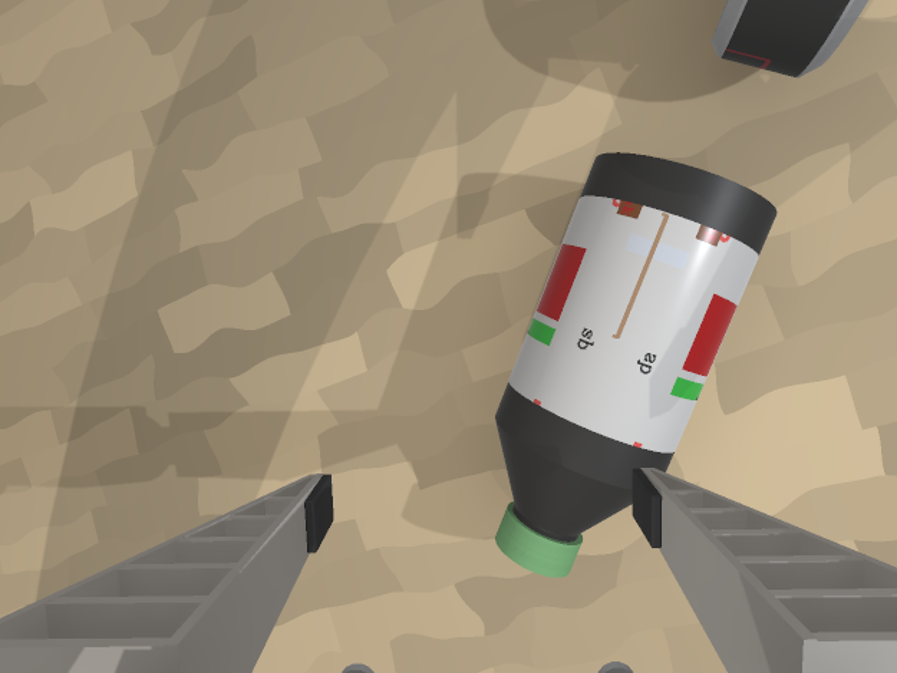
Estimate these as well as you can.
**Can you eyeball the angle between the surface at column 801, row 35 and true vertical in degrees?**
18

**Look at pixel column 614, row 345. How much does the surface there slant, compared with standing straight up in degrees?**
87

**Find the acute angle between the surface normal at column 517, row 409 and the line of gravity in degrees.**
49

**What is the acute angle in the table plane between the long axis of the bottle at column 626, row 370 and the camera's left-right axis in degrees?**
69

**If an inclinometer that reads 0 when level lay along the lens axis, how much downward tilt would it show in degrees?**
75

